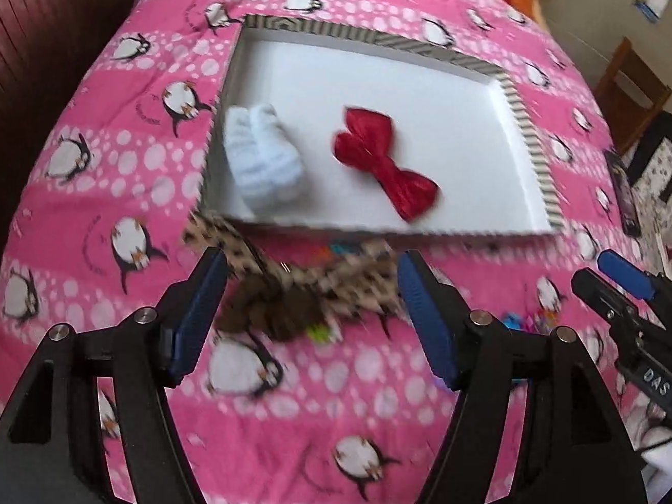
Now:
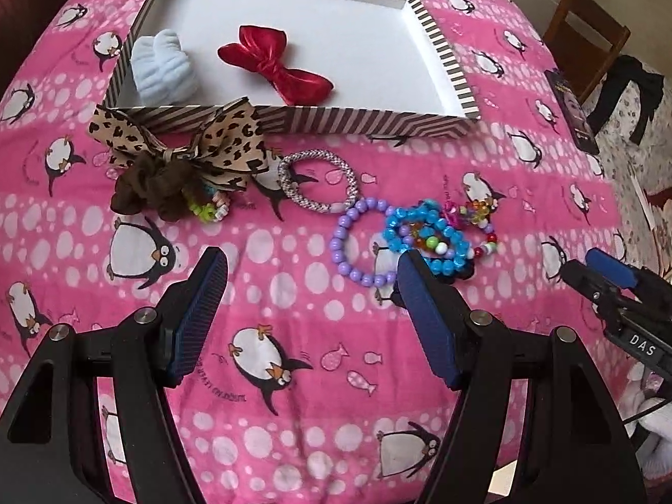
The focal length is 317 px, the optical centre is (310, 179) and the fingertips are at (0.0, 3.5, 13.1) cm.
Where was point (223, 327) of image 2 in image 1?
[328, 435]
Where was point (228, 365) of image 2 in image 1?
[330, 466]
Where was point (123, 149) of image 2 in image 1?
[229, 267]
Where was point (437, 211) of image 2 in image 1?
[518, 324]
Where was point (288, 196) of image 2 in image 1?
[398, 315]
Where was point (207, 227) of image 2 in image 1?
[319, 348]
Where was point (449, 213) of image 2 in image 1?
[527, 323]
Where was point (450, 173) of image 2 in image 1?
[529, 279]
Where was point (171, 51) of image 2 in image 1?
[278, 142]
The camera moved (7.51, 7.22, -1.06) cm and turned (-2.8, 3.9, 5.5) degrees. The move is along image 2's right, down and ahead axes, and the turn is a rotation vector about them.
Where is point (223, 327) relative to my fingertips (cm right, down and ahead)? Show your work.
In image 1: (328, 435)
Lens distortion: too large to triangulate
Depth: about 18.6 cm
Right of the camera: about -5.7 cm
Down from the camera: about 9.7 cm
Offset = (right, down, depth) - fingertips = (-5.7, 9.7, 18.6) - (0.0, 3.5, 13.1) = (-5.7, 6.2, 5.5) cm
If I closed now, would that point be between the fingertips? no
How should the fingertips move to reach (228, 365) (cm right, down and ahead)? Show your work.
In image 1: (330, 466)
Lens distortion: too large to triangulate
Depth: about 17.4 cm
Right of the camera: about -5.3 cm
Down from the camera: about 11.9 cm
Offset = (right, down, depth) - fingertips = (-5.3, 11.9, 17.4) - (0.0, 3.5, 13.1) = (-5.3, 8.4, 4.3) cm
If I closed now, would that point be between the fingertips? no
